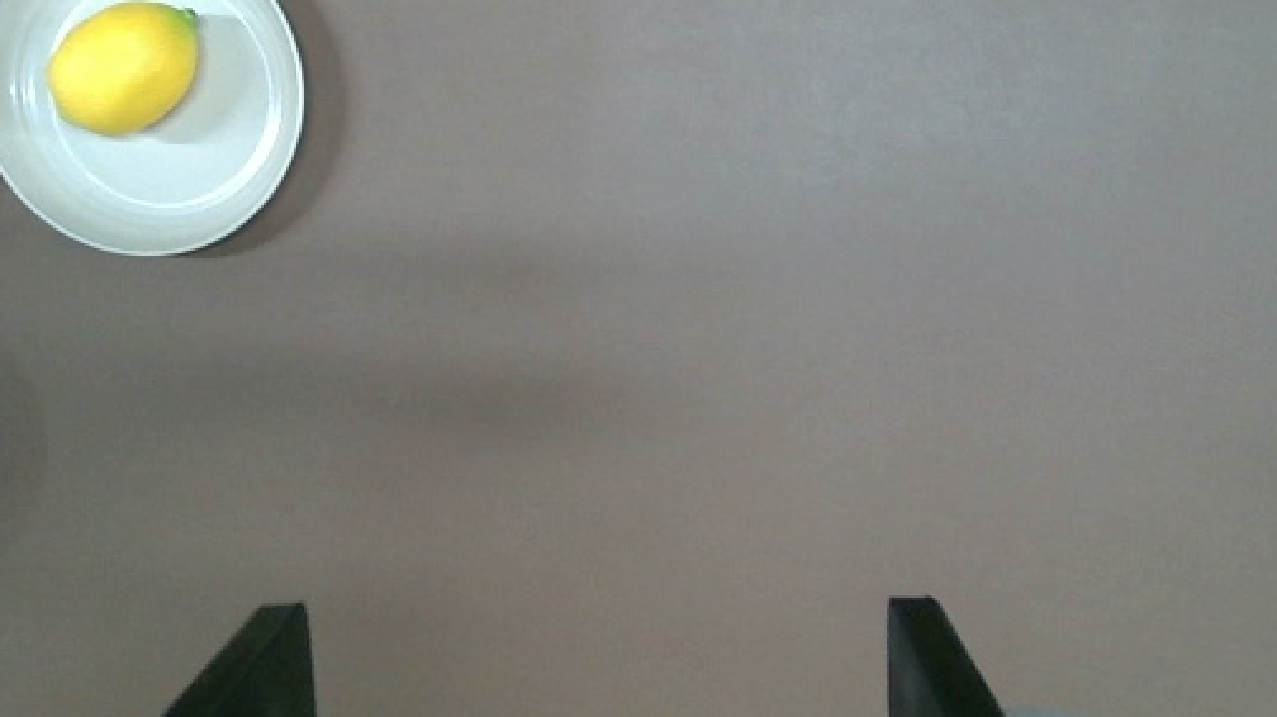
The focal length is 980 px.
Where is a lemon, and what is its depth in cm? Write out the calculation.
Location: (122, 69)
Endpoints: (121, 3), (121, 135)
Size in the image = 135 - 3 = 132 px
Physical size ~ 7.5 cm
Depth = focal length * physical size / size in the image = 980 * 7.5 / 132 = 55.7 cm
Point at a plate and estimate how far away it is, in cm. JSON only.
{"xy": [158, 191], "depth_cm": 59.4}
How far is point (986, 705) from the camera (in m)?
0.117
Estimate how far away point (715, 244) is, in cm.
59.9
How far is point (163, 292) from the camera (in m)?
0.611
